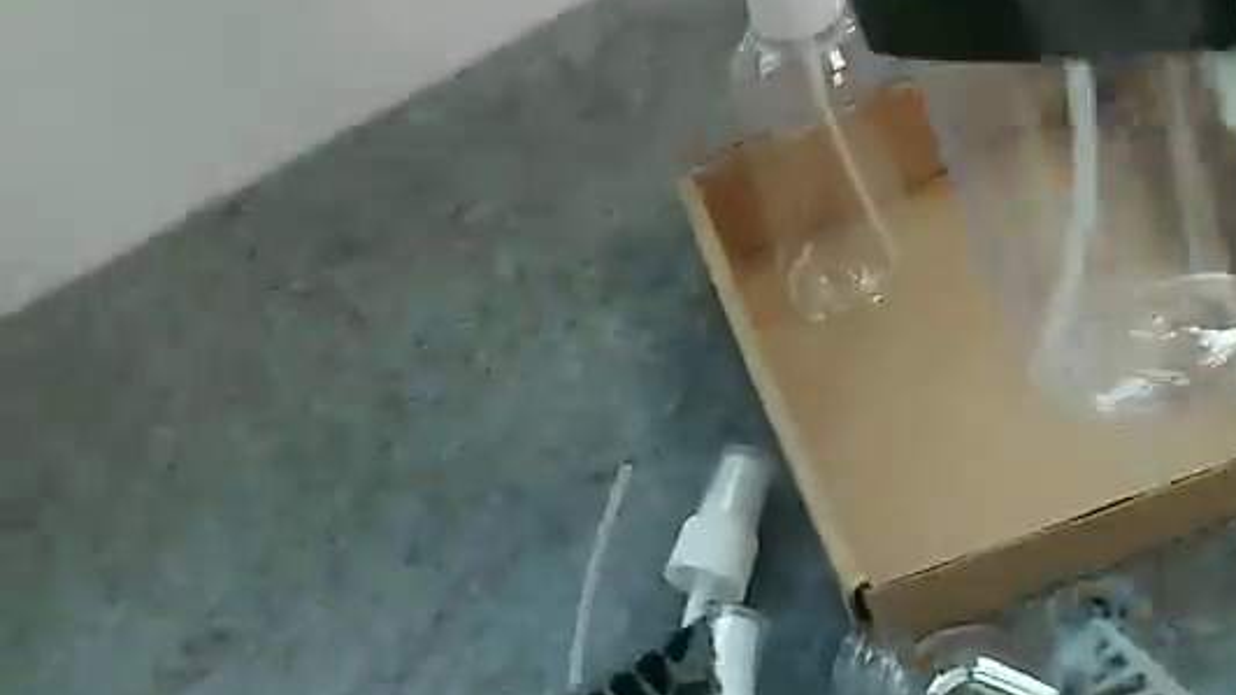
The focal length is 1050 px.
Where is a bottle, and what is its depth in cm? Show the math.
Pixel: (807, 77)
Opposite edges: (743, 136), (871, 116)
Size in the image = √((871 − 743)² + (136 − 116)²) = 130 px
Real size ≈ 3.5 cm
Distance = focal length × real size / size in the image = 1050 × 3.5 / 130 = 28.3 cm
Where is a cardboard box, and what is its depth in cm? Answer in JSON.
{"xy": [963, 496], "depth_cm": 29.0}
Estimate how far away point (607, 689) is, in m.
0.119
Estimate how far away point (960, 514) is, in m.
0.287
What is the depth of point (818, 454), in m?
0.307
